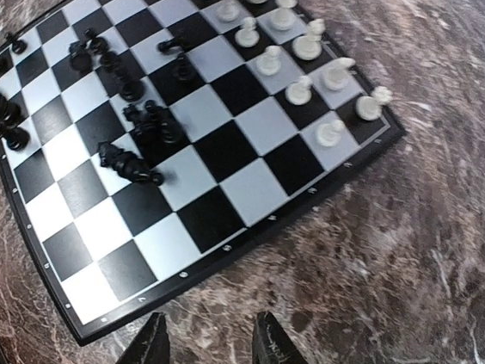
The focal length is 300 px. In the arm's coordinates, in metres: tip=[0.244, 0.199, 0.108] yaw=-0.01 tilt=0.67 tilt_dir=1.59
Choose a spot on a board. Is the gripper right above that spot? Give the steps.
Board: pixel (117, 246)
Where the gripper would land: (215, 286)
Gap right in the image ≈ -0.062 m
Gap up in the image ≈ 0.026 m
Image right, in the arm's axes = (cos(yaw), sin(yaw)) = (cos(-0.01), sin(-0.01)) = (1.000, -0.010)
Image up, in the arm's axes = (-sin(yaw), cos(yaw)) = (0.010, 1.000)
Move = gap right × image right + gap up × image up = -0.062 × (1.000, -0.010) + 0.026 × (0.010, 1.000) = (-0.062, 0.027) m
Target = tip + move = (0.244, 0.199) + (-0.062, 0.027) = (0.182, 0.226) m
Distance to move = √((-0.062)² + 0.027²) = 0.068 m
Lined up (within 0.02 m)? 0.068 ≥ 0.02, so no
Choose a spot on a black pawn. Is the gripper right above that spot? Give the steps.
Black pawn: pixel (20, 46)
Where the gripper would land: (215, 286)
Gap right in the image ≈ -0.175 m
Gap up in the image ≈ 0.193 m
Image right, in the arm's axes = (cos(yaw), sin(yaw)) = (cos(-0.01), sin(-0.01)) = (1.000, -0.010)
Image up, in the arm's axes = (-sin(yaw), cos(yaw)) = (0.010, 1.000)
Move = gap right × image right + gap up × image up = -0.175 × (1.000, -0.010) + 0.193 × (0.010, 1.000) = (-0.173, 0.195) m
Target = tip + move = (0.244, 0.199) + (-0.173, 0.195) = (0.071, 0.394) m
Distance to move = √((-0.173)² + 0.195²) = 0.261 m
Lined up (within 0.02 m)? 0.261 ≥ 0.02, so no
